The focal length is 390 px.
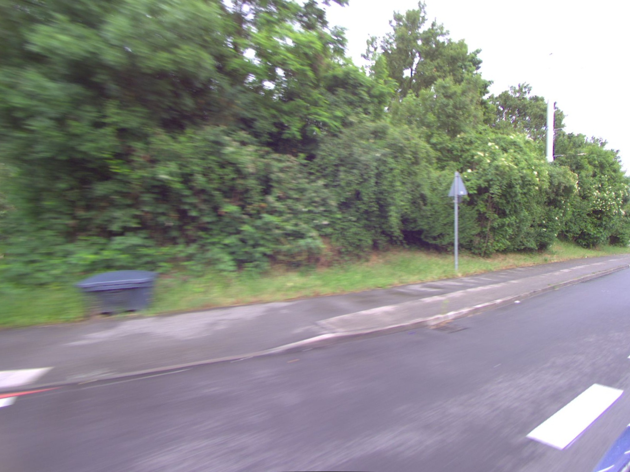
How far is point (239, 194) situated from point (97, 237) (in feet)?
11.9

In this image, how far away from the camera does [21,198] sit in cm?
843

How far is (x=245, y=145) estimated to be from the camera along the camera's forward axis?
9.57 metres

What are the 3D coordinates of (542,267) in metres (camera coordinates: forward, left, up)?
(14.82, -8.78, -1.17)

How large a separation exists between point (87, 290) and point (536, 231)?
1885 centimetres

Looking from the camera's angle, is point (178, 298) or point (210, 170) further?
point (210, 170)

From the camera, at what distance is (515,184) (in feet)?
48.8

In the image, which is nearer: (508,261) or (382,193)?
(382,193)

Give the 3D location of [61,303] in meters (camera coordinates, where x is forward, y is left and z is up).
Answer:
(6.92, 4.38, -1.12)

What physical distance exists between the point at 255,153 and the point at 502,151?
36.8 ft

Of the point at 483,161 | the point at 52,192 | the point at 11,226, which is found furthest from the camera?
the point at 483,161

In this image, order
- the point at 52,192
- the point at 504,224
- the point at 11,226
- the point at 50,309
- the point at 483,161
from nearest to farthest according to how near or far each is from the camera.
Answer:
the point at 50,309 < the point at 52,192 < the point at 11,226 < the point at 483,161 < the point at 504,224

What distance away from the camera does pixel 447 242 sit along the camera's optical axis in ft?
46.9

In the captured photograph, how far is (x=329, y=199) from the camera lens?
10374 mm

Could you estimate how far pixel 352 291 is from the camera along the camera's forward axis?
8.96 metres

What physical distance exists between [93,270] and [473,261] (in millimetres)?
11668

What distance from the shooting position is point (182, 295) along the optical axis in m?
7.77

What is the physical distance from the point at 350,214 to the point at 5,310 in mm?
7683

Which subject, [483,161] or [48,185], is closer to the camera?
[48,185]

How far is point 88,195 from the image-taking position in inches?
360

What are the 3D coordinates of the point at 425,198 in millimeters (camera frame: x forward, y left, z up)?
(13291, -3801, 1261)

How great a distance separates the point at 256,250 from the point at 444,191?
7360 mm

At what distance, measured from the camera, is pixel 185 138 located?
908cm
